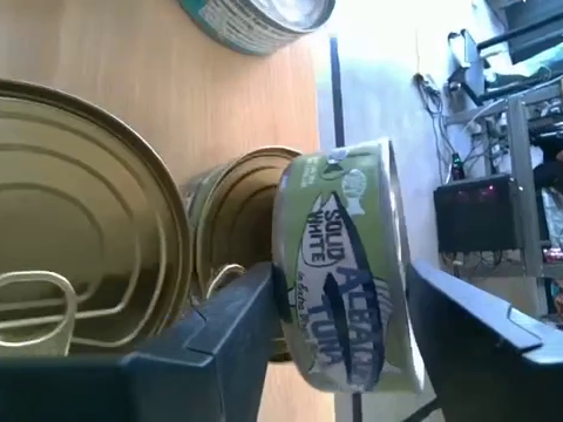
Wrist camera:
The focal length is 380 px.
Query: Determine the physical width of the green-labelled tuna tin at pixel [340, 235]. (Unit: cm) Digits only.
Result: 3.1
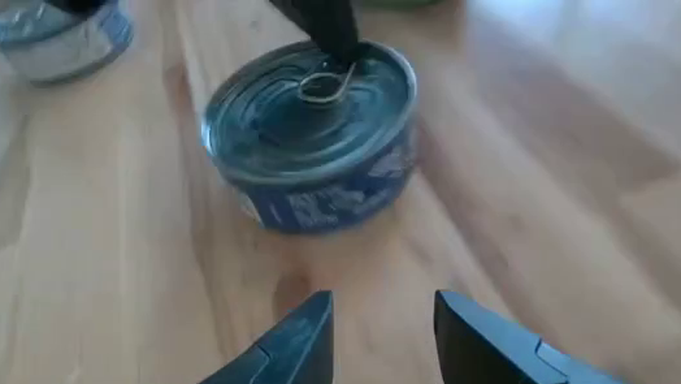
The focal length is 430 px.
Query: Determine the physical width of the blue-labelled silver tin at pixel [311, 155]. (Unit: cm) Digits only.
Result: 7.8
